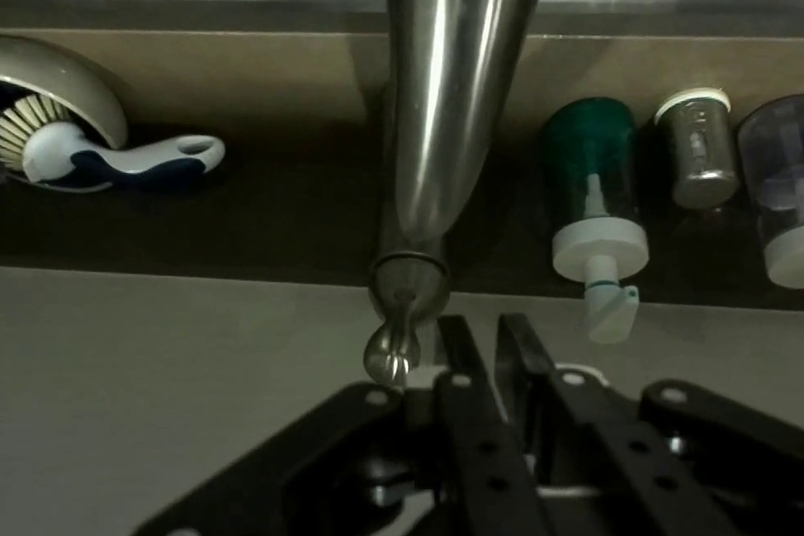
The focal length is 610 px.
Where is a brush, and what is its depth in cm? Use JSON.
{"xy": [119, 158], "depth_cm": 44.2}
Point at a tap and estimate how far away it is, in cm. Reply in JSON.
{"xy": [453, 107], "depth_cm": 18.9}
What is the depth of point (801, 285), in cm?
38.9
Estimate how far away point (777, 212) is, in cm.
39.2
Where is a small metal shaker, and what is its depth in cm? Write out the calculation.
Location: (701, 149)
Opposite edges: (688, 89), (703, 209)
Apparent size = √((703 - 688)² + (209 - 89)²) = 121 px
True size ≈ 8.1 cm
Distance from the camera = focal length × true size / apparent size = 610 × 8.1 / 121 = 40.8 cm
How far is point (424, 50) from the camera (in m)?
0.180
